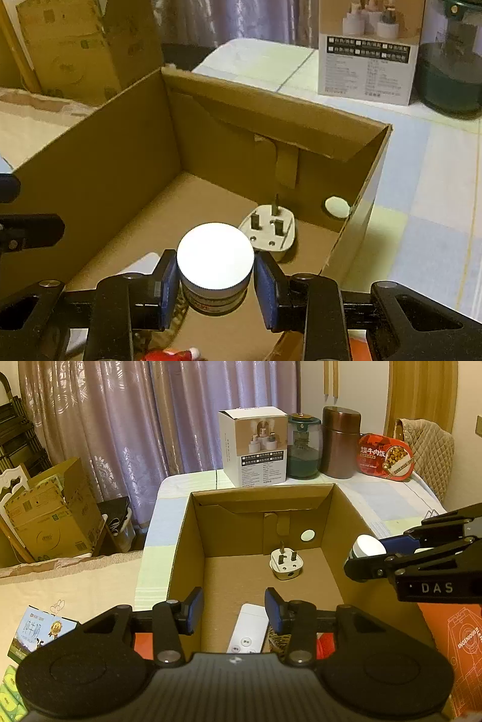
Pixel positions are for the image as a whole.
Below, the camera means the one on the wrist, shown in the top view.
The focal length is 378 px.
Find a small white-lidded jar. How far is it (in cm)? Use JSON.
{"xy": [215, 264], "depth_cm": 12.5}
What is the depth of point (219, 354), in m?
0.26
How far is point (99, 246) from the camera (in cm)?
33.8
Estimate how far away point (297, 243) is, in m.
0.32
